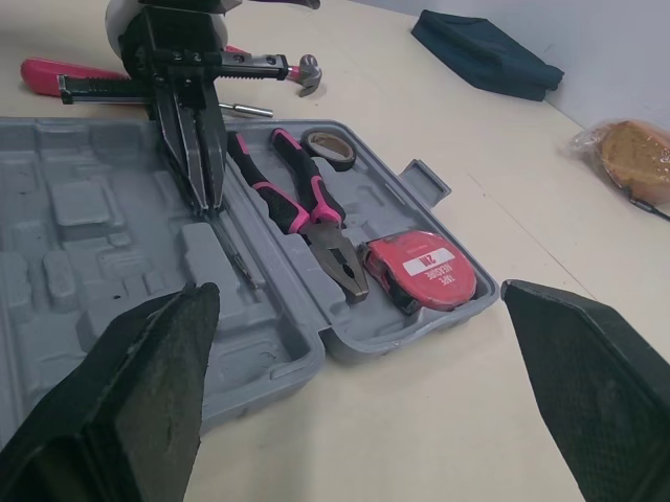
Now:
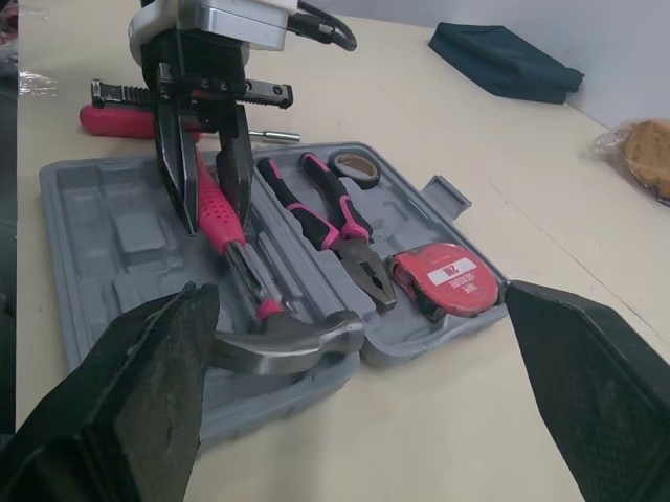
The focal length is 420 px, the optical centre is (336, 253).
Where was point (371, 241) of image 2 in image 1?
[343, 226]
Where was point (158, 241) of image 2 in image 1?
[101, 214]
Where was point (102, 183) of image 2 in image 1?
[39, 146]
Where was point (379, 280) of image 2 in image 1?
[350, 269]
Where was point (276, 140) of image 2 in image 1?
[247, 115]
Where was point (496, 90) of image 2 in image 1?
[477, 82]
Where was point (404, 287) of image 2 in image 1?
[377, 276]
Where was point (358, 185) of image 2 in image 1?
[332, 166]
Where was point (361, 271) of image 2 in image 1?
[331, 258]
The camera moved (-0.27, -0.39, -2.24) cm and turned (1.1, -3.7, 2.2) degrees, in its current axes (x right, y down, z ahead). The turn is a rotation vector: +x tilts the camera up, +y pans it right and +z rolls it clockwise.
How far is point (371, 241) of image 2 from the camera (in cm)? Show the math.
In image 1: (343, 226)
Lens distortion: small
Corrected for the turn = (343, 226) rotated by (-1.1, 3.7, -2.2) degrees = (369, 233)
Shift in y = 233 - 241 = -8 px, too small to triangulate
Depth: about 29.3 cm
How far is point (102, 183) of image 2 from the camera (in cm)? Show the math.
In image 1: (39, 146)
Lens distortion: small
Corrected for the turn = (39, 146) rotated by (-1.1, 3.7, -2.2) degrees = (76, 169)
Shift in x = 76 - 102 = -26 px
Pixels from centre = 76 - 336 = -260 px
Depth = (focal length * move right - pixels from centre * move ahead) / shift = (420 * (-0.27) - (-260) * (-2.24)) / (-26) = (-113.4 - 582.4) / (-26) = -695.8 / (-26) = 26.8 cm
